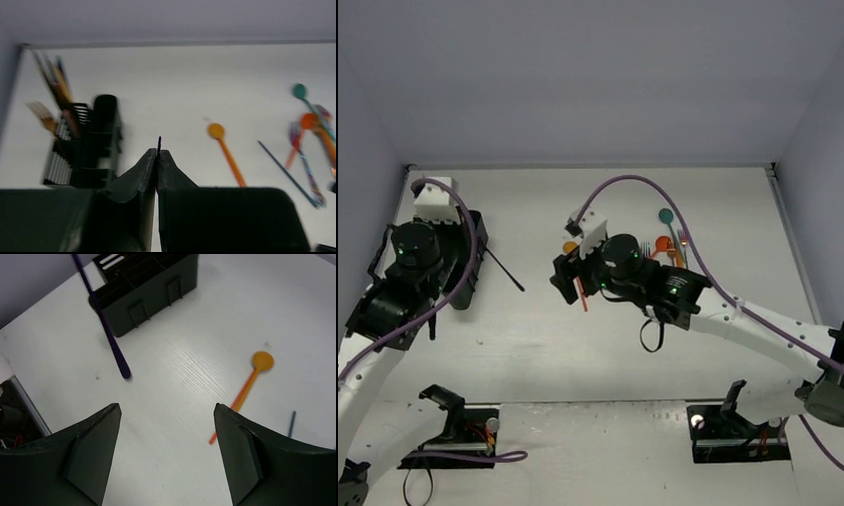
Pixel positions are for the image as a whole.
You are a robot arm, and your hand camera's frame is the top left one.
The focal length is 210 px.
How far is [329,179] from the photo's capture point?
0.48 meters

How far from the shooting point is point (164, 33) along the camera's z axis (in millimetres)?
630

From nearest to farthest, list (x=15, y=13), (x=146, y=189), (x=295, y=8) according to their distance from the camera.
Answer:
(x=146, y=189) → (x=15, y=13) → (x=295, y=8)

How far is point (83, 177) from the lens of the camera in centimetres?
35.5

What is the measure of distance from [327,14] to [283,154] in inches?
18.22

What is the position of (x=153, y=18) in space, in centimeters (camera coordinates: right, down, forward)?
(-3.9, -29.7, 58.0)

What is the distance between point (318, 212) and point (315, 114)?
0.836ft

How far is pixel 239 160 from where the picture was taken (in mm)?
492

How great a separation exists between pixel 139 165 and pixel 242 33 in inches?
26.60

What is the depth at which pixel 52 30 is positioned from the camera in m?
0.58

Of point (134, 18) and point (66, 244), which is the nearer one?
point (66, 244)

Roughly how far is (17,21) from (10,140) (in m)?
0.32

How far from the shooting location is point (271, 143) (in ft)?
1.70

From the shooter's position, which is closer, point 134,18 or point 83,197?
point 83,197

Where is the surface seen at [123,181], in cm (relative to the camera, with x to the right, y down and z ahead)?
(-1.9, 2.3, 8.7)

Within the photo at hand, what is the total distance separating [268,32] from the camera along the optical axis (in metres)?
0.66

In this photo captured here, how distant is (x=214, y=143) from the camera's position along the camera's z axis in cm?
50.9
